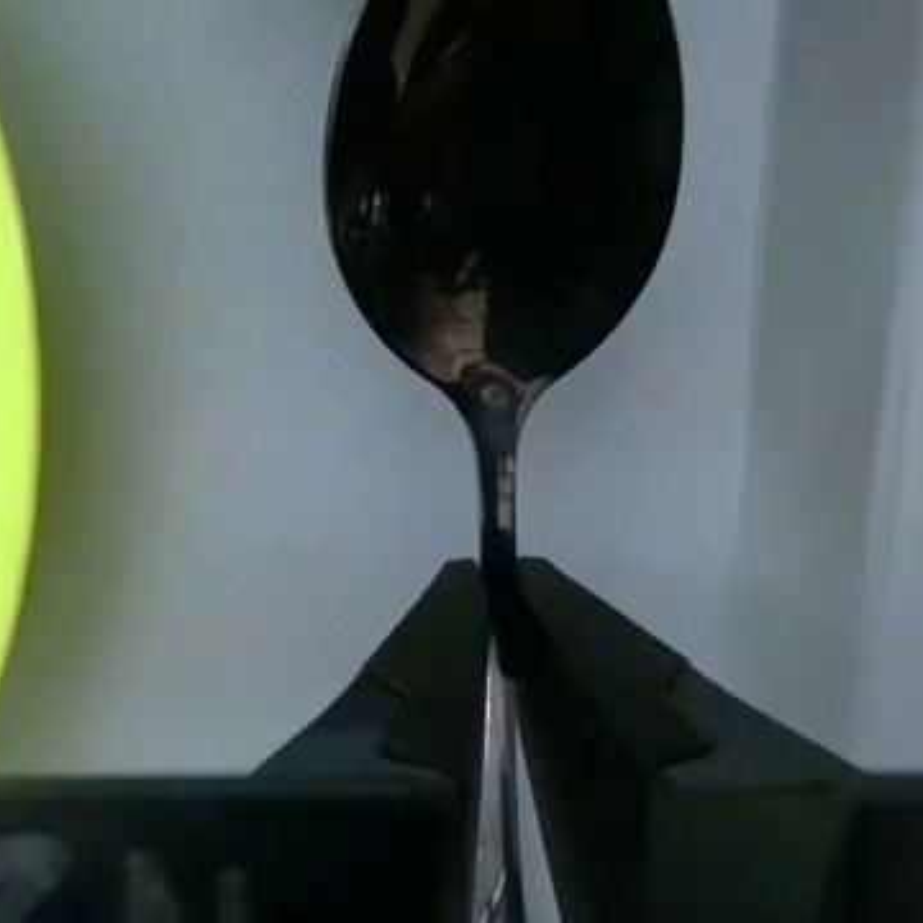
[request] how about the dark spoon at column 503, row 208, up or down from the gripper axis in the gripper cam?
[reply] up
